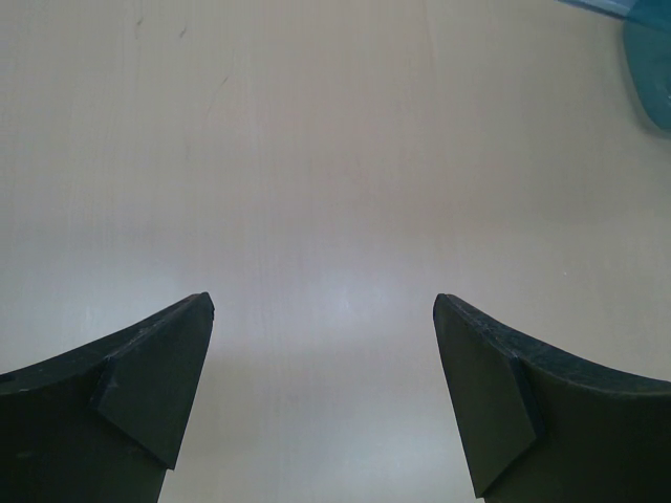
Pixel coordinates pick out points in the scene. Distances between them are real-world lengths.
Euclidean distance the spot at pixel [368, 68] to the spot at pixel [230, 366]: 316 mm.
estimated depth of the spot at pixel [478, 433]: 107 mm.
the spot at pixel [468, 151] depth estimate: 437 mm.
